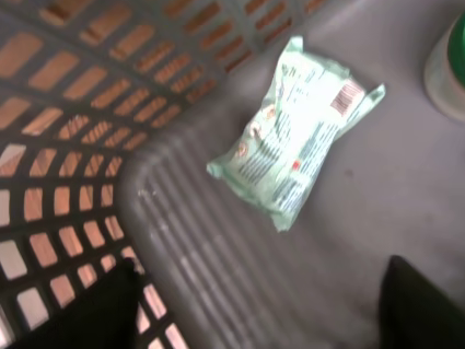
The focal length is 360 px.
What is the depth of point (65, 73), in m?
0.183
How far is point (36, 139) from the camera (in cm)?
21.3
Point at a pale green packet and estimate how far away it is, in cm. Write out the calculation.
Location: (317, 103)
Edge pixels: (243, 198), (339, 64)
Size in the image = sqrt((339 - 243)**2 + (198 - 64)**2) = 165 px
Physical size ~ 12.2 cm
Distance = focal length * physical size / size in the image = 360 * 12.2 / 165 = 26.6 cm
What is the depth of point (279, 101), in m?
0.255
